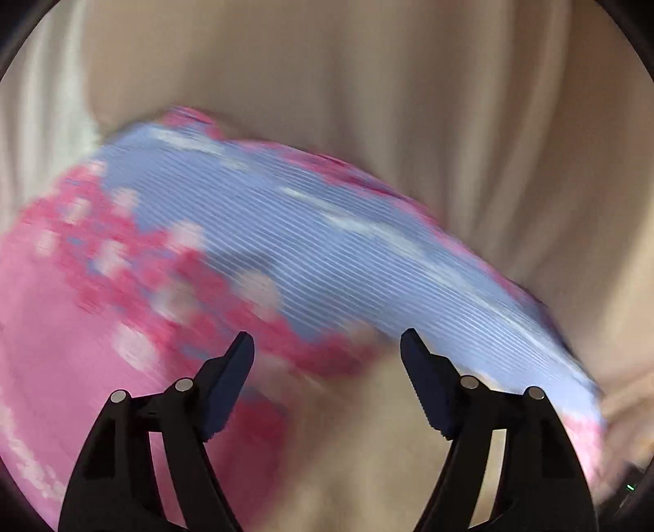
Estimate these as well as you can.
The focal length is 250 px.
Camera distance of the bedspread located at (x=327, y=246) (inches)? Close to 10.8 in.
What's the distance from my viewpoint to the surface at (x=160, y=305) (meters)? Looks like 0.183 m.
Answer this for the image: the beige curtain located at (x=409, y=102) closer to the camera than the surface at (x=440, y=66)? no
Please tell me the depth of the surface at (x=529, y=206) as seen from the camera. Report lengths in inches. That's 9.6 in.
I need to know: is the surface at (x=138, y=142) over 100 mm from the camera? yes
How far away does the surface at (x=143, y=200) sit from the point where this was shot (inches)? About 9.0 in.
